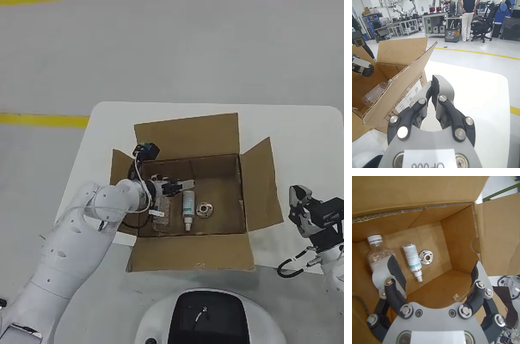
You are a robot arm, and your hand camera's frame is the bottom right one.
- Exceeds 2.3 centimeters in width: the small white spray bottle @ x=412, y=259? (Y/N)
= Y
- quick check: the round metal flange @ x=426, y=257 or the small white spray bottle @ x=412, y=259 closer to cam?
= small white spray bottle
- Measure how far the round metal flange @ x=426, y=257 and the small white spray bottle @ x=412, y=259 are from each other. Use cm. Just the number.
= 7
